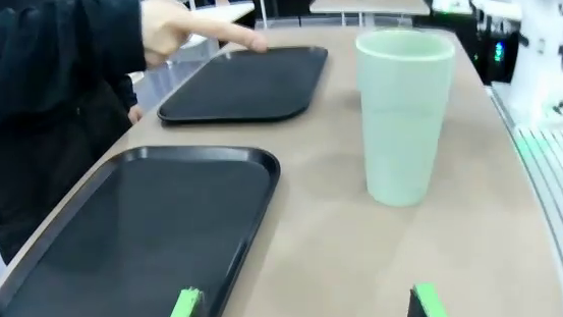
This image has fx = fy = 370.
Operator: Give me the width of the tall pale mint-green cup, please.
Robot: I'd put it at 7 centimeters.
